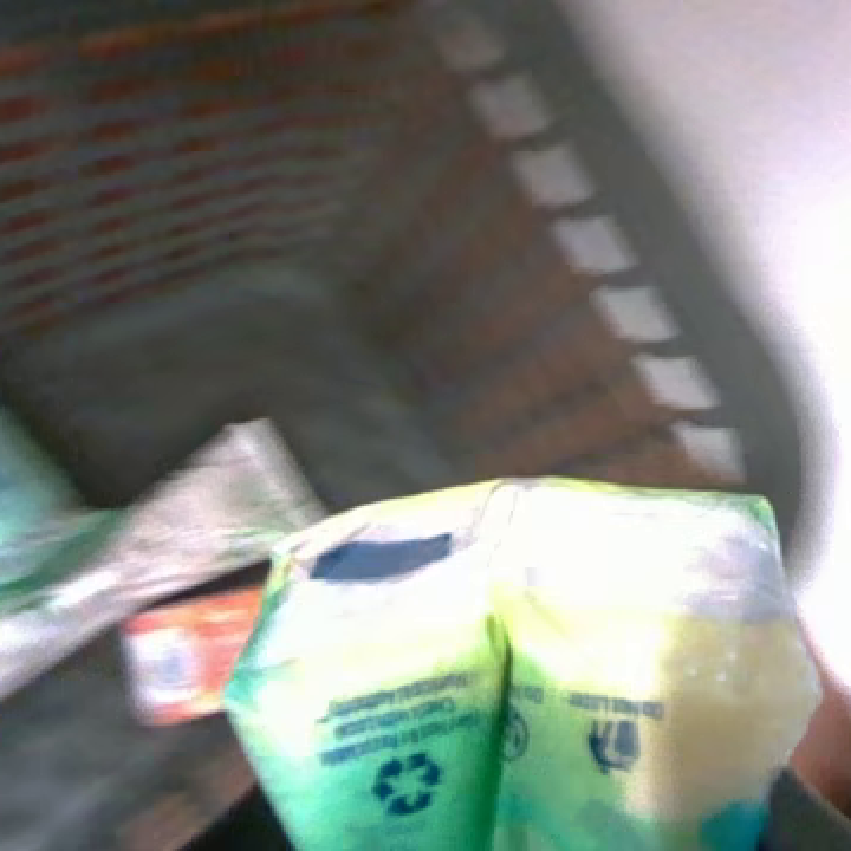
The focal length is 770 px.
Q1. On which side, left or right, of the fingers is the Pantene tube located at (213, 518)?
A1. Left, judging by the image.

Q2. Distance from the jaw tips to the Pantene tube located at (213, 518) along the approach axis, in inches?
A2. Still 10.0 in.

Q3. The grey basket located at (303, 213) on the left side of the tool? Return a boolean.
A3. True

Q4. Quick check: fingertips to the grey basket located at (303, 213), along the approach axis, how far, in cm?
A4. 36.8 cm more.

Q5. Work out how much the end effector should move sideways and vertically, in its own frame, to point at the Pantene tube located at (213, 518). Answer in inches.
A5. Shift 6.3 in to the left and 5.5 in down.

